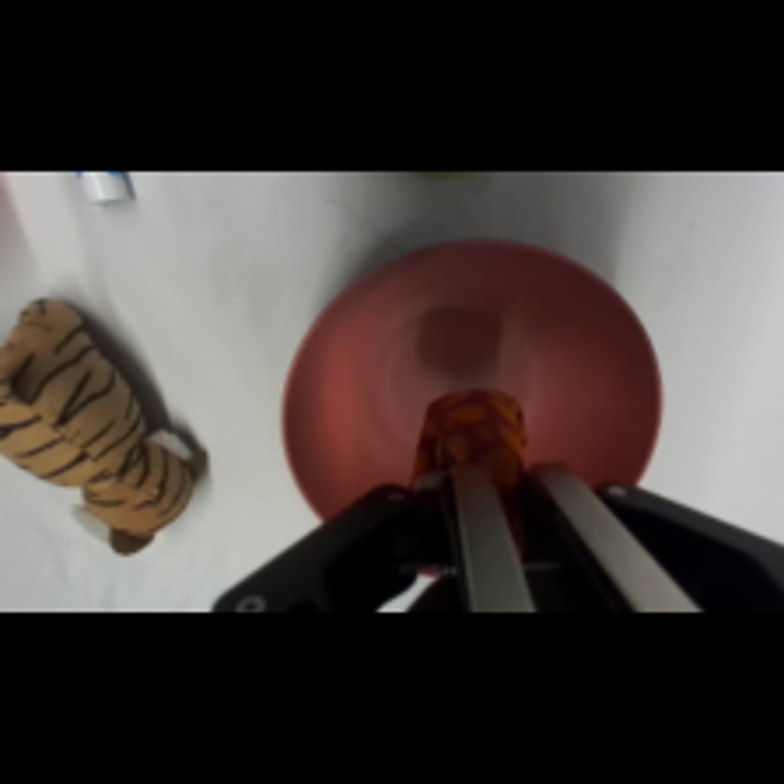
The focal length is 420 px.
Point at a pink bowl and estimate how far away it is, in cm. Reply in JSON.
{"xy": [351, 393], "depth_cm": 23.6}
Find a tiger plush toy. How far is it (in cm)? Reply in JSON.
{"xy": [470, 421], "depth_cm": 13.9}
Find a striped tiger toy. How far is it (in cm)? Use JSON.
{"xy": [89, 439], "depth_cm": 20.4}
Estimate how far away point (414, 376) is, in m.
0.24
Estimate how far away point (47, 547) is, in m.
0.30
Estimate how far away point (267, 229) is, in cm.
21.7
